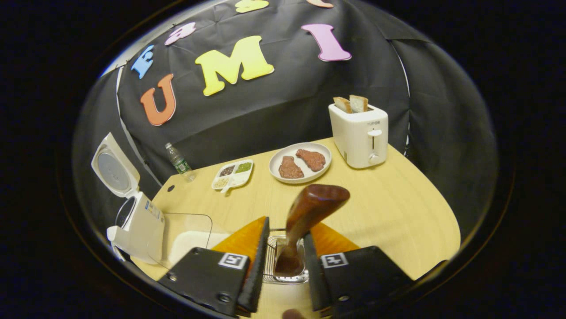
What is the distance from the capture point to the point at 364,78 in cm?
49.3

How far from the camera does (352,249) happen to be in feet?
0.246

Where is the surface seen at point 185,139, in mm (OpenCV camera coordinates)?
(-546, -148, 639)

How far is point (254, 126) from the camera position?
0.627m

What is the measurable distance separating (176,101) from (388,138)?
1.227 meters

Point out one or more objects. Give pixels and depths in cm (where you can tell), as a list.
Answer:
- water bottle [179, 163]
- brown wooden spoon [309, 206]: 7.1 cm
- metal chopstick holder [285, 277]
- divided dish [232, 173]: 49.8 cm
- white toaster [360, 135]: 28.9 cm
- cooker [139, 226]

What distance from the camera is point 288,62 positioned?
48.1cm

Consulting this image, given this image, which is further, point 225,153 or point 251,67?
point 225,153

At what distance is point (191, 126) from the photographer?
0.610m

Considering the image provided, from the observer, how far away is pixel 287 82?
528 millimetres

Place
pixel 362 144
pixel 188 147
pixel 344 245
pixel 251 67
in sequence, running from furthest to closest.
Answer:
pixel 188 147, pixel 251 67, pixel 362 144, pixel 344 245

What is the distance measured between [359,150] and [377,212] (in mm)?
174

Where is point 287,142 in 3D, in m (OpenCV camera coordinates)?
(0.015, -0.110, 0.671)

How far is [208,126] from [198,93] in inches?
8.35

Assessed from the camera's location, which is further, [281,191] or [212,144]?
[212,144]

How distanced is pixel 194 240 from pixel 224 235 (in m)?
0.098

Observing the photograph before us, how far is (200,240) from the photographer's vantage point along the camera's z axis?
251 mm

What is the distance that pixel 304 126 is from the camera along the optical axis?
2.071 ft
